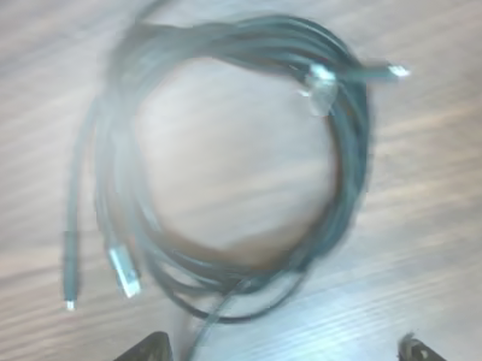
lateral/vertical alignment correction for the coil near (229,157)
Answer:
Left by 0.030 m; up by 0.013 m
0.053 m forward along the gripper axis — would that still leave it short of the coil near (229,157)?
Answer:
Yes
